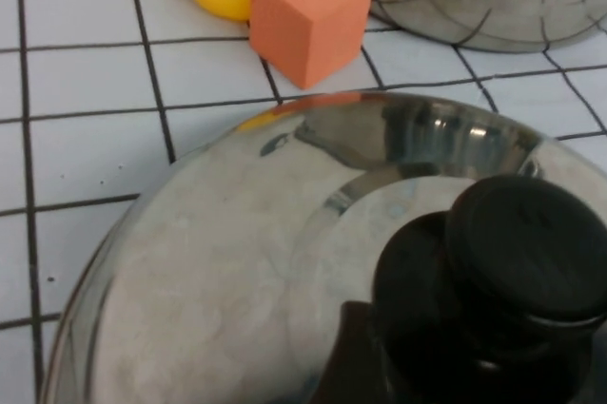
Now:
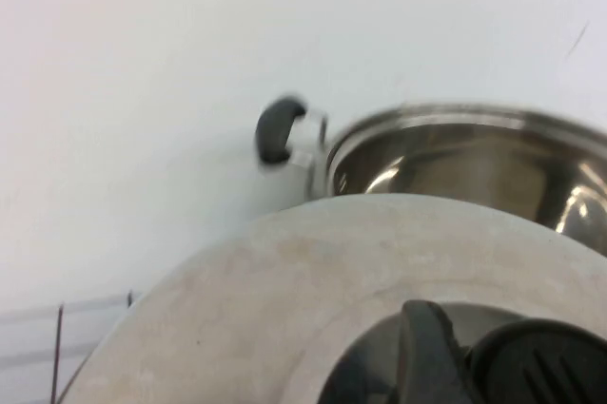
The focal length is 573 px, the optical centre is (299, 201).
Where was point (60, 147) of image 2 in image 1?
out of view
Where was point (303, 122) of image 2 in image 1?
out of view
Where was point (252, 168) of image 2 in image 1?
out of view
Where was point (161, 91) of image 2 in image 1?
out of view
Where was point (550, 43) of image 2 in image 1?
out of view
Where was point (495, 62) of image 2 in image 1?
out of view
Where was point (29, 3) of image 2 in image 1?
out of view
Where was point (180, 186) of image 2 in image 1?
out of view
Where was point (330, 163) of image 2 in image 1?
out of view
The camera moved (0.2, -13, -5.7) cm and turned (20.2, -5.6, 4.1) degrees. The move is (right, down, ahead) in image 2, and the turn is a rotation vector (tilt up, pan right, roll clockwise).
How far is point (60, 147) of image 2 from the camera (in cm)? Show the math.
In image 1: out of view, so can't triangulate
Estimated depth ≈ 39.4 cm
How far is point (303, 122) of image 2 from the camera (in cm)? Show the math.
In image 1: out of view, so can't triangulate
Estimated depth ≈ 43.0 cm
